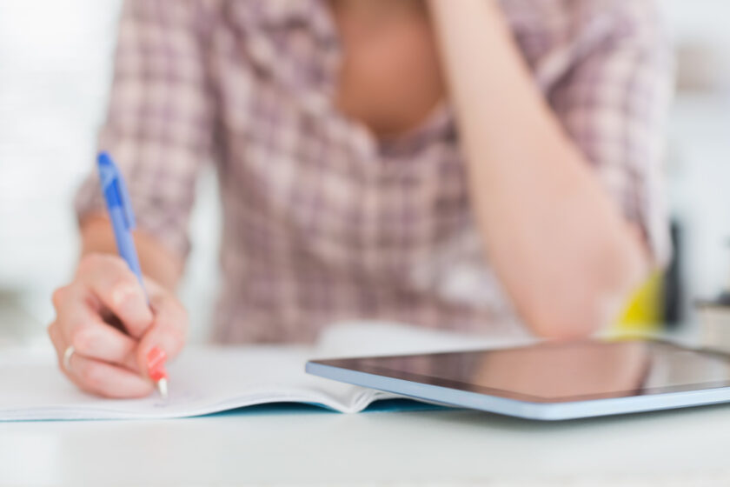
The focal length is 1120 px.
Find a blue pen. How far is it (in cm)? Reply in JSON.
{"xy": [122, 223], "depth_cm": 59.9}
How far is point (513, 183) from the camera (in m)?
0.839
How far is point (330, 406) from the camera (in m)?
0.525
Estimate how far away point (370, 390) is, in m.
0.531
